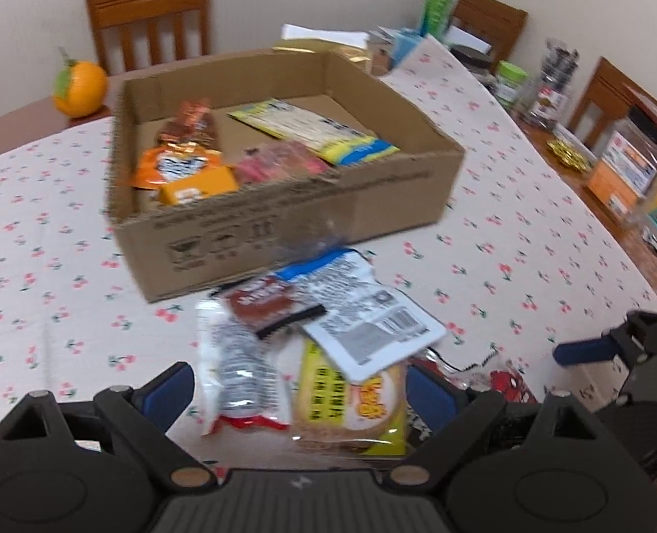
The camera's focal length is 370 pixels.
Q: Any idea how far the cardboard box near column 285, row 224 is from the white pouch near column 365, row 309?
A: approximately 74 mm
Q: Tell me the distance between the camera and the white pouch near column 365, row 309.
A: approximately 227 mm
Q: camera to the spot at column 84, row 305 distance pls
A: approximately 227 mm
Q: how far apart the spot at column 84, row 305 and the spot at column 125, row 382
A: approximately 74 mm
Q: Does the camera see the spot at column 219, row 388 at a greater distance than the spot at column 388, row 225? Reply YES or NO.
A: NO
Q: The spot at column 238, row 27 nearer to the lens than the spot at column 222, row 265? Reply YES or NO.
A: NO
